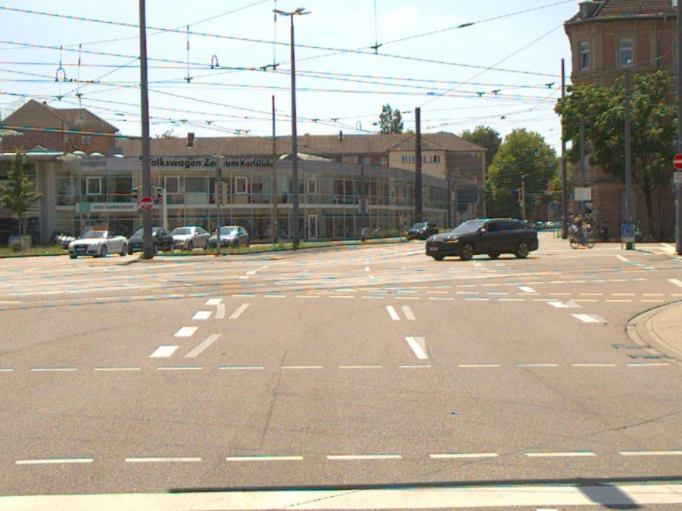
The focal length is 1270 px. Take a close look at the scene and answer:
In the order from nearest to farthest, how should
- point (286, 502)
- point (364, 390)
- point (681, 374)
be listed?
point (286, 502) → point (364, 390) → point (681, 374)

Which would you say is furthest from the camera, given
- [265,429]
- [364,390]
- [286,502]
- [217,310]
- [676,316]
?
[217,310]

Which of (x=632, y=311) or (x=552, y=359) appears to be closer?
(x=552, y=359)

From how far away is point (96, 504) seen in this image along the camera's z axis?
7174mm

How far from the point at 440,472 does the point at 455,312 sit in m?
14.9

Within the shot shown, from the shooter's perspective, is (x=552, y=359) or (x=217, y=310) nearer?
(x=552, y=359)

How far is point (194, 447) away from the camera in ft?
29.3

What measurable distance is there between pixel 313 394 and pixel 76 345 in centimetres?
605

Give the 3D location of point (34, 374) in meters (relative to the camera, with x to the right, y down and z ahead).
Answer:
(-3.31, 1.23, 13.65)

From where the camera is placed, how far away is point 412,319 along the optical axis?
844 inches

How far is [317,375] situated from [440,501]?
645 cm

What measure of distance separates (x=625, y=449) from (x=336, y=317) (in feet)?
42.7

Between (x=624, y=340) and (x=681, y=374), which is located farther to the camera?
(x=624, y=340)

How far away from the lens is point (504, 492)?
7.55 meters

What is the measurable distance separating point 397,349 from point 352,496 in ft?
30.6

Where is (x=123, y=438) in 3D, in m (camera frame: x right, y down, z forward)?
(-1.59, 1.28, 9.30)

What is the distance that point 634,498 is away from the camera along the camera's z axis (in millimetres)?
7457

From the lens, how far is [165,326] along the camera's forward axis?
20.2m

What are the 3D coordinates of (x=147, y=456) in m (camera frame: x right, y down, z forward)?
(-1.33, 1.32, 8.71)

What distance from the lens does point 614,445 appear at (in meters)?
9.33

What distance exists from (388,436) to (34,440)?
104 inches

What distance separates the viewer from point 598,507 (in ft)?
23.5

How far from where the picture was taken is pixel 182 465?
8.27m
